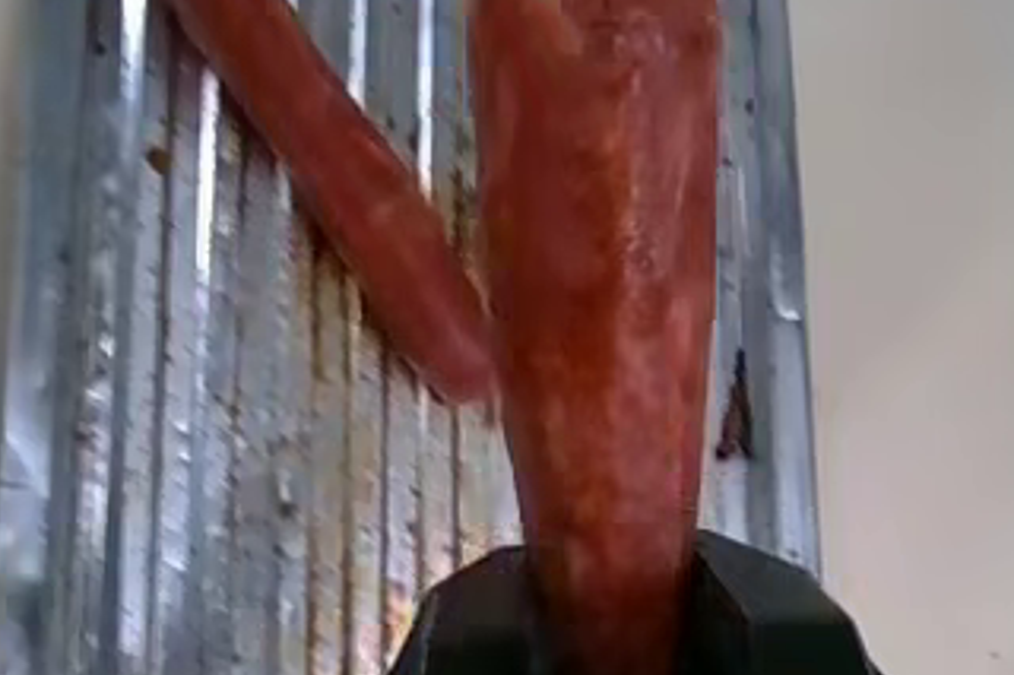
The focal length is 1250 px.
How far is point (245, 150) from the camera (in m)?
0.207
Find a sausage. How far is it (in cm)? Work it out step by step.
Position in the image: (362, 194)
Opposite edges: (291, 182), (376, 127)
Size in pixels = √((376 − 291)² + (182 − 127)²) = 101 px
Physical size ≈ 1.6 cm
Depth = focal length × physical size ÷ size in pixels = 1250 × 1.6 ÷ 101 = 19.8 cm
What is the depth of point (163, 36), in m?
0.200
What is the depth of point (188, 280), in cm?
20.2
